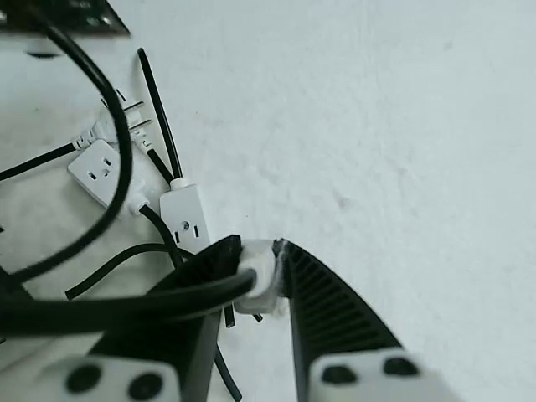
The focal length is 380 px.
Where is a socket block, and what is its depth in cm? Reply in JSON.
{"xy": [185, 219], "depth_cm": 22.0}
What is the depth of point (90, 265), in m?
0.232
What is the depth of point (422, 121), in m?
0.268
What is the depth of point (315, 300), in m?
0.106
